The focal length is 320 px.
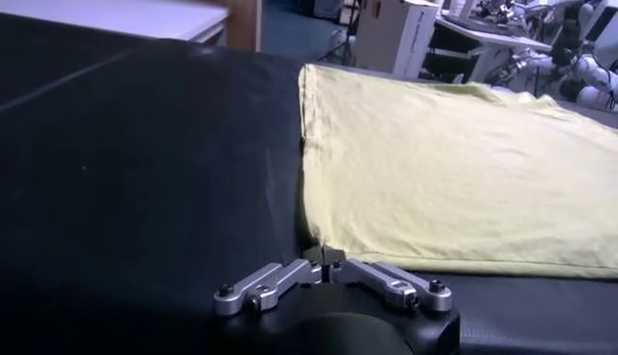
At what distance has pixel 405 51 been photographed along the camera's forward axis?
1.229 m

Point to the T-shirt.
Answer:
[455,164]

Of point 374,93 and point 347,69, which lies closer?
point 374,93

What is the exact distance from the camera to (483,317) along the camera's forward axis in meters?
0.211

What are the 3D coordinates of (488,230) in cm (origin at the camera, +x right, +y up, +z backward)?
(16.3, -4.7, -28.8)

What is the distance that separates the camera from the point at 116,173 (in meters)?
0.283

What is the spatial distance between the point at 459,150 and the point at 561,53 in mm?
1577

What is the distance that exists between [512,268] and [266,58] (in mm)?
550

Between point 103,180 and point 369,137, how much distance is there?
0.295 m

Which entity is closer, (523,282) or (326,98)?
(523,282)

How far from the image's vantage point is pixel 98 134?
33.1cm

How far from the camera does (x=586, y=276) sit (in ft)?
0.840

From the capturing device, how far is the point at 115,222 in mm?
236

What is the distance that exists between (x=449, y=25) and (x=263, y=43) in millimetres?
2862

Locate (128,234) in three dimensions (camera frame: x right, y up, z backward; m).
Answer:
(-0.131, -0.041, -0.229)

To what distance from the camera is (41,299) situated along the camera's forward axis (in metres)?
0.181

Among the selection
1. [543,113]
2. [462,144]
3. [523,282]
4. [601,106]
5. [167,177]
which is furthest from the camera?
[601,106]

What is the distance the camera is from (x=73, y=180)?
0.877 feet
